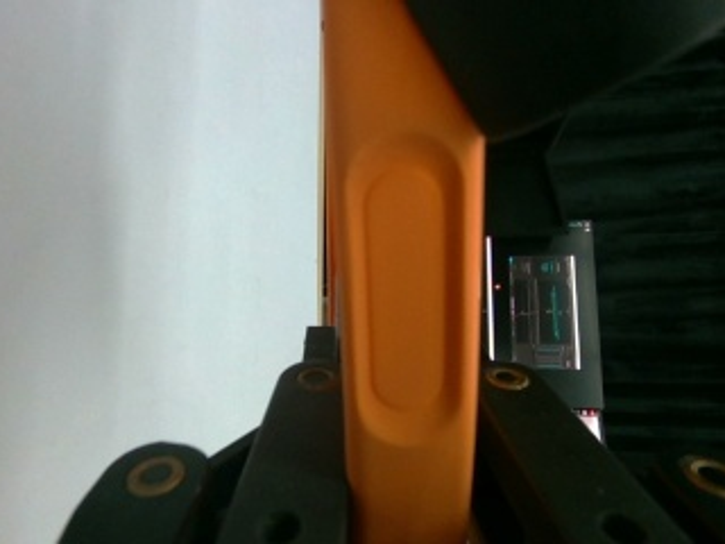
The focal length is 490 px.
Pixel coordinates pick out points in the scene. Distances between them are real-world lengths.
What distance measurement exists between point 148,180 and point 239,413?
143 mm

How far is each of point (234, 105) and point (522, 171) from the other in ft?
5.55

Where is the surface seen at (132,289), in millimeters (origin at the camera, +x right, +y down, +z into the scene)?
(-88, 6, 184)

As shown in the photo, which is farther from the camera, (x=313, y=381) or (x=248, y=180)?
(x=248, y=180)

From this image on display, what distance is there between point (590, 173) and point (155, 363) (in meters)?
2.16

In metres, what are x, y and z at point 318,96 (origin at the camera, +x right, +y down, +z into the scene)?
(-0.041, -0.161, 0.449)

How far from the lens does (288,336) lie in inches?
14.16

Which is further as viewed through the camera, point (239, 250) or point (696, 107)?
point (696, 107)

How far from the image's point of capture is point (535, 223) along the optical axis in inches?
63.57

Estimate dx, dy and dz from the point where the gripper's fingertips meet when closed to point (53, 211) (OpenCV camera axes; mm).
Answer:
(-99, -25, 34)

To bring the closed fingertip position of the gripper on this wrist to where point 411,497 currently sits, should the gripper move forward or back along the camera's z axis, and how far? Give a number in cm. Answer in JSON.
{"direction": "back", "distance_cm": 5.9}

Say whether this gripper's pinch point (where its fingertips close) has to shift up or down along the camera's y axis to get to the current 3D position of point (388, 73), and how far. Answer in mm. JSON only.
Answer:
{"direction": "up", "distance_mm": 23}

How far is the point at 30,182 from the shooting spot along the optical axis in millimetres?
139

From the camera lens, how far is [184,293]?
220mm

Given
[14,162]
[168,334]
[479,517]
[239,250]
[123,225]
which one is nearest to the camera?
[479,517]

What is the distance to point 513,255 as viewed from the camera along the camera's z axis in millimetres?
1642

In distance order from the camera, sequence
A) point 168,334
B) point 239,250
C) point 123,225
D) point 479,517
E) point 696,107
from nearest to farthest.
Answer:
point 479,517, point 123,225, point 168,334, point 239,250, point 696,107

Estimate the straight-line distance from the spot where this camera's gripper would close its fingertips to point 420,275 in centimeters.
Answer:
6.6

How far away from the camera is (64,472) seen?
0.15m

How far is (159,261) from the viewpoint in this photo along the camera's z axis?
0.664ft

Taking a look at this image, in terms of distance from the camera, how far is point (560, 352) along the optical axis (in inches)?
62.53

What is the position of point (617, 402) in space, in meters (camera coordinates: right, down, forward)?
(1.030, 0.528, 2.026)

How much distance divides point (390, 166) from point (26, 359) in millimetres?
141

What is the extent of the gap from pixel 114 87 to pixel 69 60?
0.072 feet

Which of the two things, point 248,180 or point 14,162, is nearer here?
point 14,162

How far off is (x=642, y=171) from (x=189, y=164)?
86.83 inches

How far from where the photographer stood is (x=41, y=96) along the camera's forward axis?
0.469 ft
